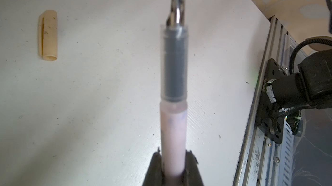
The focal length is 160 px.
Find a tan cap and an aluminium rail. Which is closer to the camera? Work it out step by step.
Tan cap: at (47, 35), depth ≈ 17.9 cm
Aluminium rail: at (256, 151), depth ≈ 29.1 cm
Depths: 17.9 < 29.1
Closer to the camera: tan cap
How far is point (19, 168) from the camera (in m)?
0.142
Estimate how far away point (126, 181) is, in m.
0.179
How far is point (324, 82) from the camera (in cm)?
26.6
